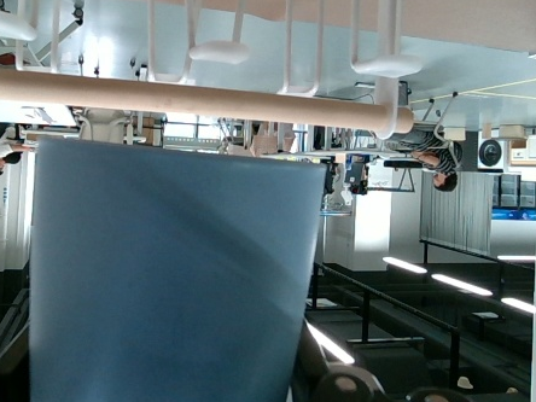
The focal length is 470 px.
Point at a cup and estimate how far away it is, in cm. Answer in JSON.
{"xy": [174, 289], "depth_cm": 11.4}
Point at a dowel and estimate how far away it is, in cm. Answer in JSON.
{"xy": [137, 95], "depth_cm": 21.1}
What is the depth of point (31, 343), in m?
0.122
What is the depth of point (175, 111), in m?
0.220
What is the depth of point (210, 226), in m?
0.114
